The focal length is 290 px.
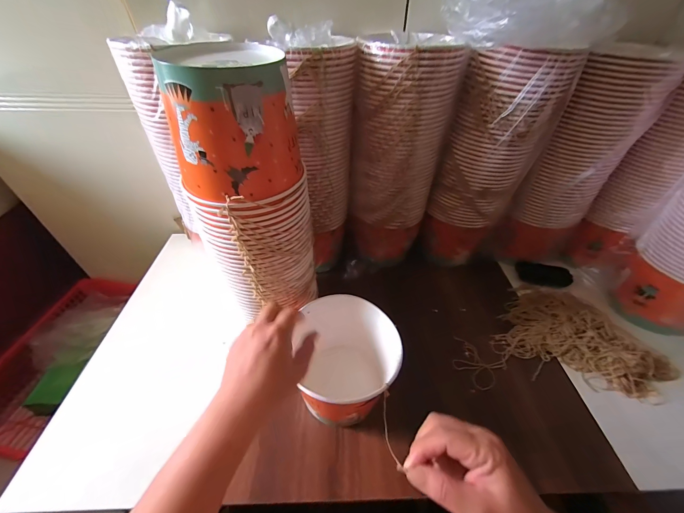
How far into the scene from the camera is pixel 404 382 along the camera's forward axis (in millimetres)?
558

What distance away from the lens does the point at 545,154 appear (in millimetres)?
529

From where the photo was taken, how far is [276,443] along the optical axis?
427 mm

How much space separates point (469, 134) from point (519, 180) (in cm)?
14.2

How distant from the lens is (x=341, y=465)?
40.6 centimetres

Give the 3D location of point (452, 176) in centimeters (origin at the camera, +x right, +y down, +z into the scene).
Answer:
(21.0, -15.2, 55.0)

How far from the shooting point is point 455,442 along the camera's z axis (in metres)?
0.237

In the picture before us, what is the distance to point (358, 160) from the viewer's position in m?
0.547

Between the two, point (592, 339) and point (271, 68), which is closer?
point (271, 68)

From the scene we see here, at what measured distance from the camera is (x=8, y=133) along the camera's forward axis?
749 millimetres

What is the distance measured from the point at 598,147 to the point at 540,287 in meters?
0.278

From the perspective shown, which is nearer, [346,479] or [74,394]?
[346,479]

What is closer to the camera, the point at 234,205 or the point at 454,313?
the point at 234,205

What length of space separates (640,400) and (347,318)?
0.512 m

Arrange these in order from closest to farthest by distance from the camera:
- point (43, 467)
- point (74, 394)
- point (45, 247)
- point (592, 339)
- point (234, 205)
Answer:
1. point (234, 205)
2. point (43, 467)
3. point (74, 394)
4. point (592, 339)
5. point (45, 247)

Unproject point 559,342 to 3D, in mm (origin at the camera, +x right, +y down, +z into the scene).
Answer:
(408, 161, 545)

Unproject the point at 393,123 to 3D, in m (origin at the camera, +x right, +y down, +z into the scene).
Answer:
(0.083, -0.214, 0.467)

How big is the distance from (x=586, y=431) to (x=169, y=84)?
2.373 feet

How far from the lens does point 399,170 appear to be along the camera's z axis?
51.9cm

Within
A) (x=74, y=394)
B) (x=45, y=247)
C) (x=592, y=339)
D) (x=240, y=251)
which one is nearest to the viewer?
(x=240, y=251)

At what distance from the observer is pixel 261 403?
26.5 cm

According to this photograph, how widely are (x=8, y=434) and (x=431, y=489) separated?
1076mm

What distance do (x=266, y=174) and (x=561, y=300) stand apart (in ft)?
1.943
